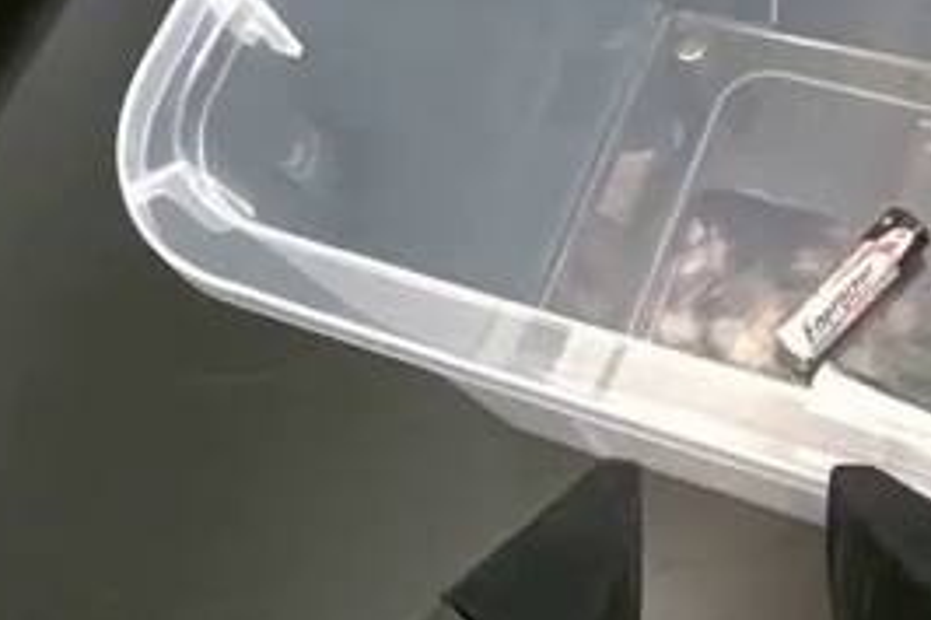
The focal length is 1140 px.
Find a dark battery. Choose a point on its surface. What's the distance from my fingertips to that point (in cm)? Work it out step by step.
Where the fingertips would meet: pixel (739, 526), depth ≈ 11.0 cm
Dark battery: pixel (848, 288), depth ≈ 32.2 cm
Ahead = object depth - fingertip depth = 32.2 - 11.0 = 21.2 cm
Right of the fingertips ≈ 5.1 cm
Down from the fingertips ≈ -3.0 cm
Distance = √(ahead² + right² + down²) = √(21.2² + 5.1² + (-3.0)²) = 22.0 cm
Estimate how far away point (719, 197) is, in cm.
35.0
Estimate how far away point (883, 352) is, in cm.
32.4
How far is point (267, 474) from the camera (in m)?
0.342
